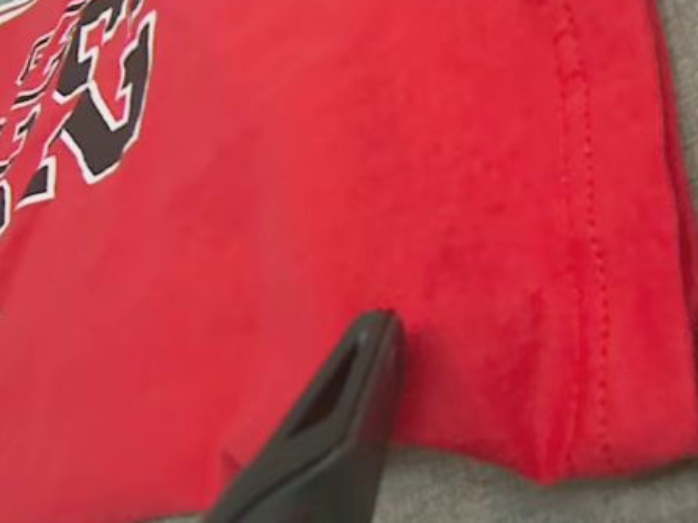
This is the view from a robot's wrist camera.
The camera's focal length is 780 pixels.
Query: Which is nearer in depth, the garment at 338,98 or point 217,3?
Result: garment at 338,98
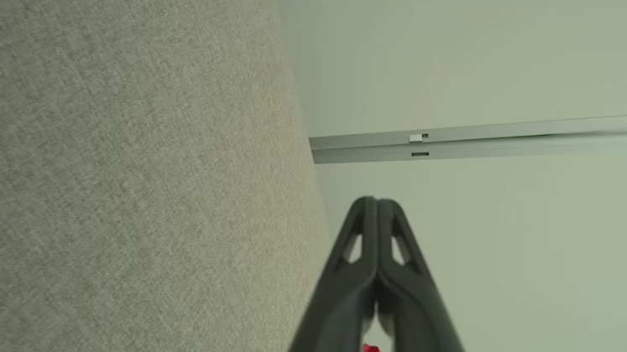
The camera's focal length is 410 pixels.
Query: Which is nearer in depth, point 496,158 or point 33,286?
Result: point 33,286
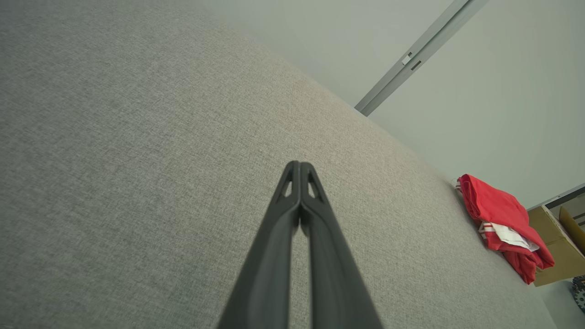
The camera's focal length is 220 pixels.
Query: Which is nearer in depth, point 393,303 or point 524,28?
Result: point 393,303
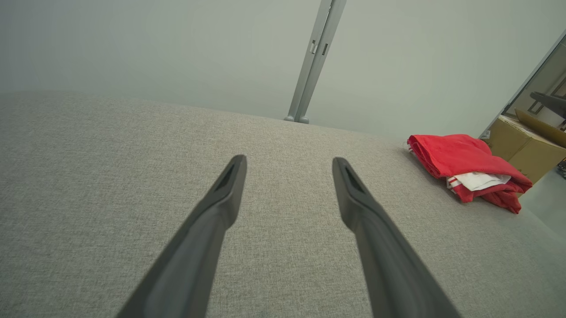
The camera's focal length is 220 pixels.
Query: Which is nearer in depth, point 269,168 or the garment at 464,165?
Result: point 269,168
